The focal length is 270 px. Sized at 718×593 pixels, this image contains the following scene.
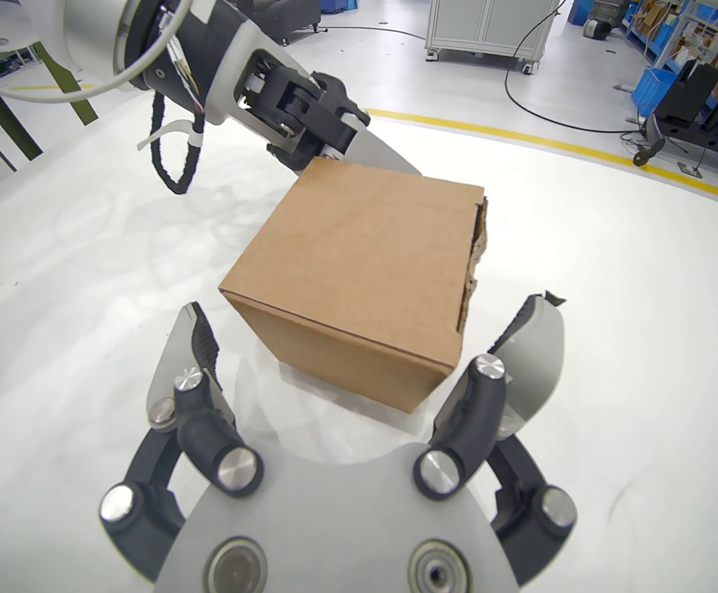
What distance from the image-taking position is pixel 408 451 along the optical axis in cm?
6.2

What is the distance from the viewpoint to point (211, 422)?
0.07m

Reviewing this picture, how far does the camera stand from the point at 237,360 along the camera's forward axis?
16.3 cm

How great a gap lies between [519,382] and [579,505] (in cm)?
10.7

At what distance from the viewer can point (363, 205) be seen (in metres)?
0.11

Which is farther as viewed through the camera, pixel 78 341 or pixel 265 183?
pixel 265 183

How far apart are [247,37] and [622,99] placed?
3.06 metres

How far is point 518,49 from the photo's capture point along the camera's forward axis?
201.8cm

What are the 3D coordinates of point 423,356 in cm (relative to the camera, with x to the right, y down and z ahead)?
(2.2, 2.0, 7.8)

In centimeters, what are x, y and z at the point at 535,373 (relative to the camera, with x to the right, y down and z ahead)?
(5.1, 2.3, 7.0)

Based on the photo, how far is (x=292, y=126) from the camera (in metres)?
0.14

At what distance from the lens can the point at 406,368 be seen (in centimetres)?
8.5

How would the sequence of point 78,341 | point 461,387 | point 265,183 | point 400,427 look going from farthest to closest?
point 265,183, point 78,341, point 400,427, point 461,387

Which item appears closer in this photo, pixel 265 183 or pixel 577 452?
pixel 577 452

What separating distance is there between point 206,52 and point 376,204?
11.9 centimetres

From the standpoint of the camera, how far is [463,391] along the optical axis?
78 millimetres

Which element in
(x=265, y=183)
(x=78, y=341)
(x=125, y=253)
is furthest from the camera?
(x=265, y=183)

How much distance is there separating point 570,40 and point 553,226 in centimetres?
462.6

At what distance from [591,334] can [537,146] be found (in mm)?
1773

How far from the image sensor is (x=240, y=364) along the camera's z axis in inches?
6.34

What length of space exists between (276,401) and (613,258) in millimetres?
259

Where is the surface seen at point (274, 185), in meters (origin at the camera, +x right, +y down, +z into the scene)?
(-0.069, -0.096, 0.254)

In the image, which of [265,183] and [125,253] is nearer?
[125,253]
